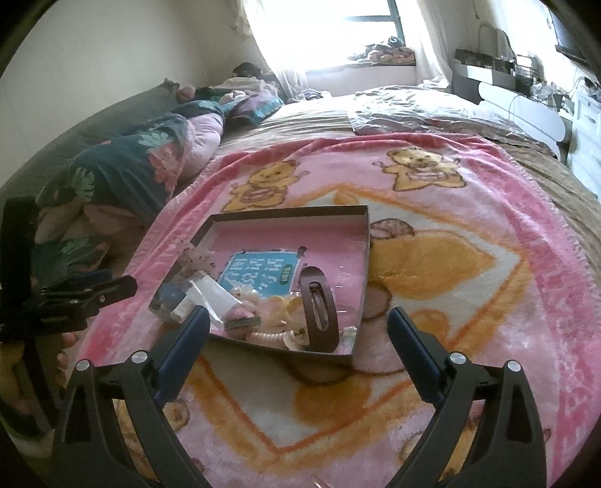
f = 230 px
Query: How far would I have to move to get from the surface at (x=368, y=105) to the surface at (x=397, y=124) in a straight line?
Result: 17.9in
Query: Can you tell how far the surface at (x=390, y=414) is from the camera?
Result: 6.3in
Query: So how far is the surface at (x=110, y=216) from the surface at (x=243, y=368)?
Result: 22.9in
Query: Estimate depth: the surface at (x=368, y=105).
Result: 37.6in
